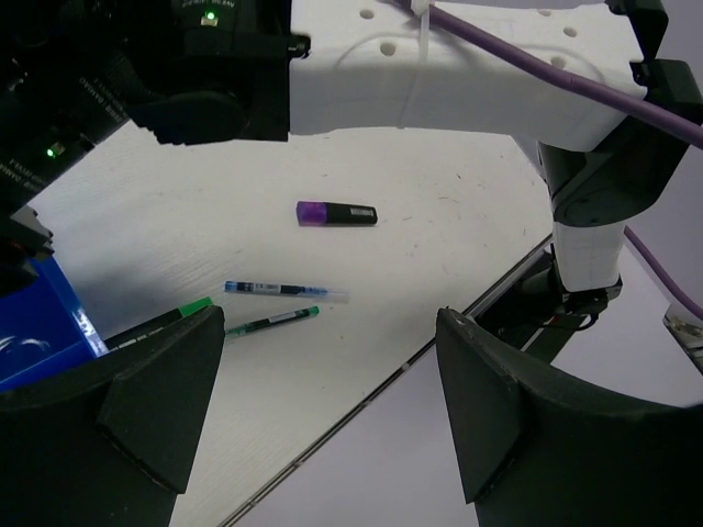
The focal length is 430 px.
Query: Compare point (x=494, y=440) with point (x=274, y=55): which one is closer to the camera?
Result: point (x=494, y=440)
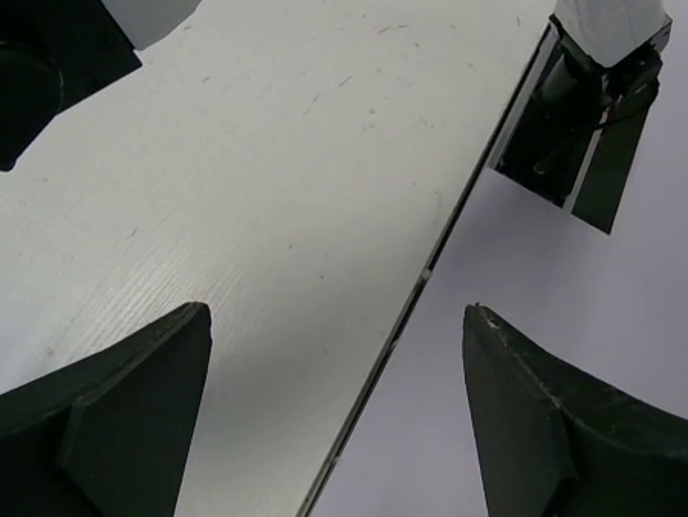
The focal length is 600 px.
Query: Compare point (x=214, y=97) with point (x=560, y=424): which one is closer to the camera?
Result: point (x=560, y=424)
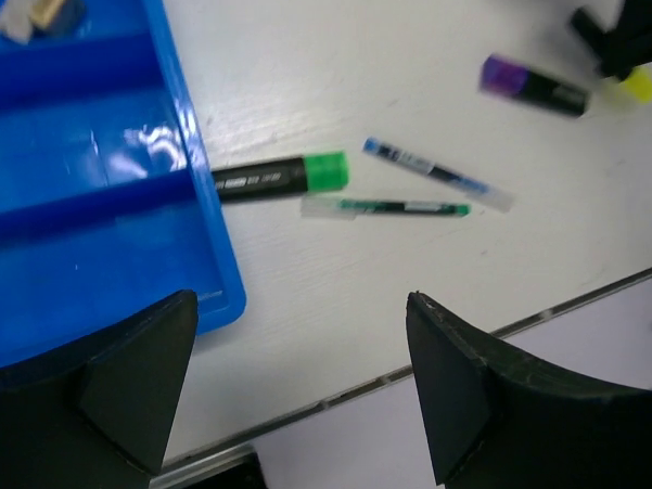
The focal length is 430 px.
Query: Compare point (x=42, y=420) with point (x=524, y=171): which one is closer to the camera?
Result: point (x=42, y=420)
